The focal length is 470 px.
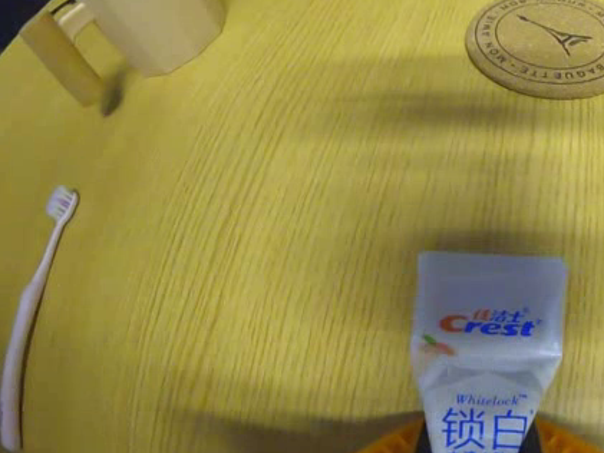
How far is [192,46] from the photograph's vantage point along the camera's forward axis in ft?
0.908

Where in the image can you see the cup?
[145,0]

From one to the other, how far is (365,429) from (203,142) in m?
0.173

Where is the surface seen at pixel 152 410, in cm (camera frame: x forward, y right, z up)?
(18.3, -7.2, -8.7)

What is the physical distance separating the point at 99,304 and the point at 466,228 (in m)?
0.182

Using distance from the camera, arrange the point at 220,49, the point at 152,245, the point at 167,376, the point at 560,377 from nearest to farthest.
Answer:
the point at 560,377, the point at 167,376, the point at 152,245, the point at 220,49

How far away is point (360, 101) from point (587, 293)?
14.1 cm

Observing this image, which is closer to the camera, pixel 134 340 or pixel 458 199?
pixel 458 199

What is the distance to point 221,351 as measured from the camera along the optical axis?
181 mm

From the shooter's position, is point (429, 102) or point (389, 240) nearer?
point (389, 240)

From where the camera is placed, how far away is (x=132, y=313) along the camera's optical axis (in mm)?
208

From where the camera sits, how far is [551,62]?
0.604ft

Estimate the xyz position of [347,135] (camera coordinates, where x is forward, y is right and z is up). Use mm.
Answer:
(205, 19, 46)

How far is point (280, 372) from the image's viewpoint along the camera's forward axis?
168 mm

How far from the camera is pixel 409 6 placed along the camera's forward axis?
0.238 m

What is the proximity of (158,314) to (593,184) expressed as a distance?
0.195 m

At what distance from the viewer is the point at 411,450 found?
11.5cm

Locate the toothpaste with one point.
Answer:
(487,374)

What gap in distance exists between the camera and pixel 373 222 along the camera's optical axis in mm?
180
